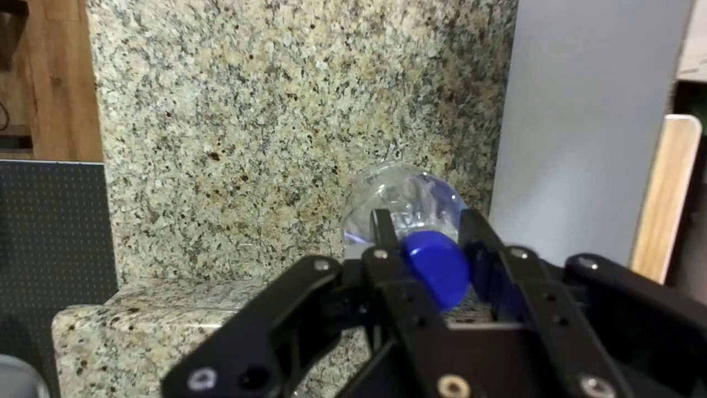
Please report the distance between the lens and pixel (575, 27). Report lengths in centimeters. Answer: Maybe 30.7 cm.
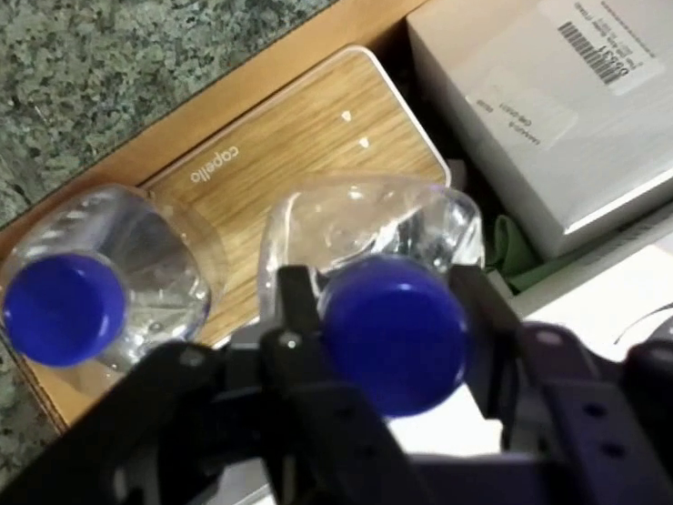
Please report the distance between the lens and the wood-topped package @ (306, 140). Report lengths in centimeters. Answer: Maybe 35.2 cm.
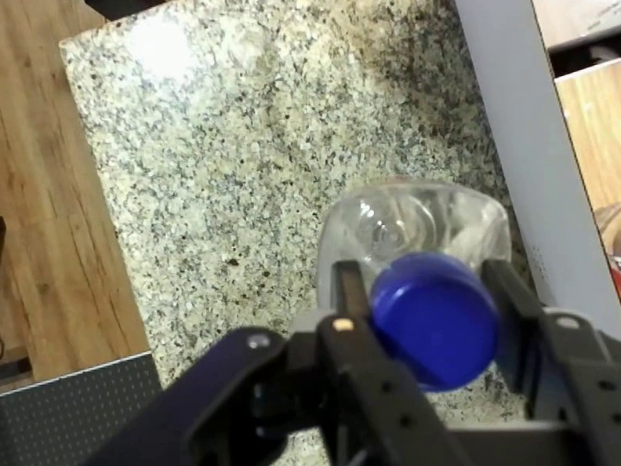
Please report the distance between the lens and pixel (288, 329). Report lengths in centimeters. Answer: Maybe 67.9 cm.
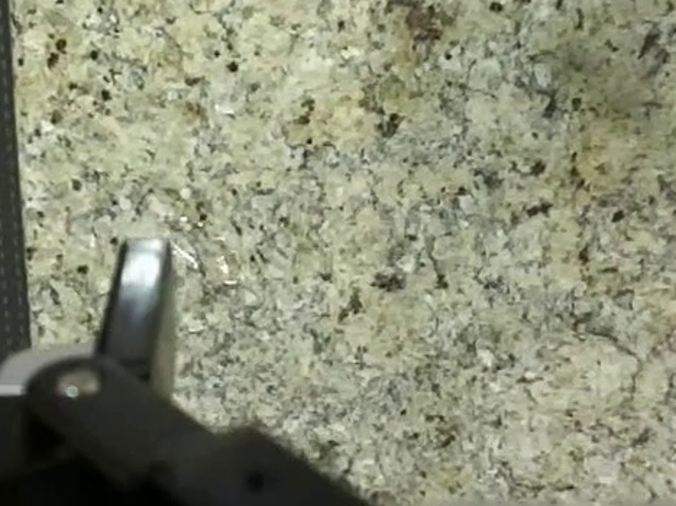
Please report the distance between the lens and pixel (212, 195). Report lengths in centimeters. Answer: Maybe 64.5 cm.
